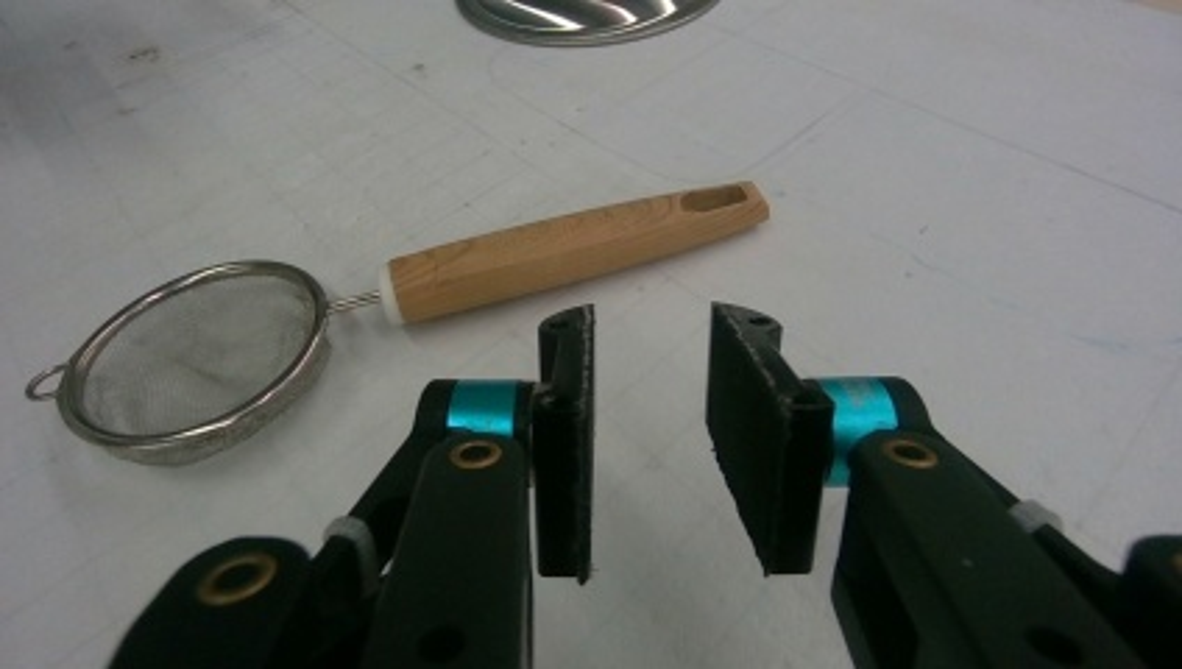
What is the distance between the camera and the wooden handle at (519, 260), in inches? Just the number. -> 6.9
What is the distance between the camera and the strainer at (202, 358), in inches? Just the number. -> 7.3
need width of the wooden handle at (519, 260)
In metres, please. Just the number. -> 0.019
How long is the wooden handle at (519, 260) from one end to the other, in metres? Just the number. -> 0.116
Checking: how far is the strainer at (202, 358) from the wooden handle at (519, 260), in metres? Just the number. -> 0.104
